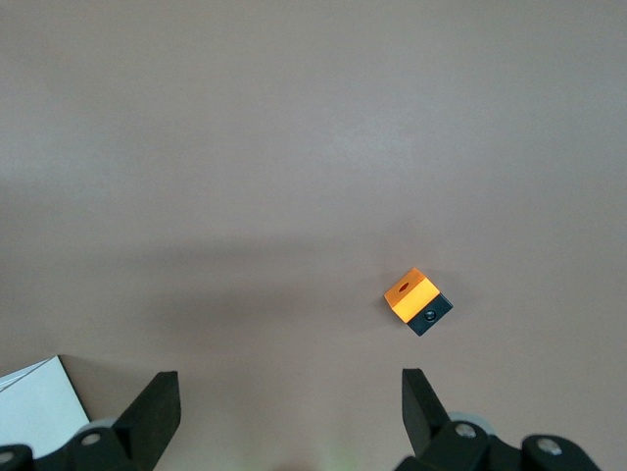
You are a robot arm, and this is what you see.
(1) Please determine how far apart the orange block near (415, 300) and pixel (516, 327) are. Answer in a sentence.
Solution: It comes to 22.3 cm.
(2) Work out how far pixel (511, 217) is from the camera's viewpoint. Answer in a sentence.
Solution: It's 62.5 cm away.
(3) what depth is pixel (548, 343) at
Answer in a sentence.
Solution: Its depth is about 65.7 cm.
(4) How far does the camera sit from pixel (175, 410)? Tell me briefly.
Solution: Approximately 15.7 cm.
